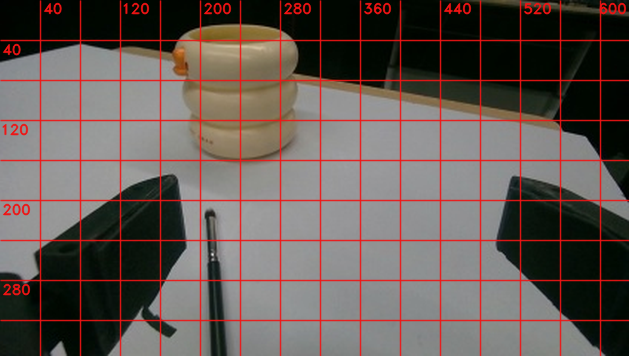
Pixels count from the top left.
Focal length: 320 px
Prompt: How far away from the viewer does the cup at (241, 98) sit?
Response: 25.1 cm, roughly.

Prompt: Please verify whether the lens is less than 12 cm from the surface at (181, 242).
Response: yes

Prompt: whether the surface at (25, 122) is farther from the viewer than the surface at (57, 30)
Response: no

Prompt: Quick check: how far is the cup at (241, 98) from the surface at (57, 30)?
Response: I'd say 135.0 cm.

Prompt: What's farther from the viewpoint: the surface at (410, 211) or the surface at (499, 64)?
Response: The surface at (499, 64), I'd say.

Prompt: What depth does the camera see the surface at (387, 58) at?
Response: Approximately 163.1 cm.

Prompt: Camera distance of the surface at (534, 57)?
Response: That's 132.7 cm.

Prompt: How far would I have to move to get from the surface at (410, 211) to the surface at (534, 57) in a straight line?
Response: It comes to 147.7 cm.

